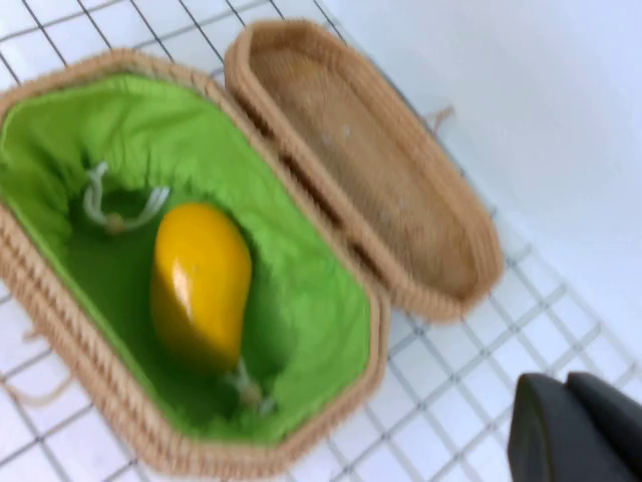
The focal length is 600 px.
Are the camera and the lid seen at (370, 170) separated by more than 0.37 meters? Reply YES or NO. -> YES
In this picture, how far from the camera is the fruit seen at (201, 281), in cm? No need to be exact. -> 37 centimeters
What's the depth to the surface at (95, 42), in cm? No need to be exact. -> 52 centimeters
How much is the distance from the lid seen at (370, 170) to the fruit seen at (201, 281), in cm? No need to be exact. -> 24 centimeters
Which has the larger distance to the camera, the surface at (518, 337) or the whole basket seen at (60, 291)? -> the surface at (518, 337)
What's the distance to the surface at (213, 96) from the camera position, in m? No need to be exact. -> 0.42 meters
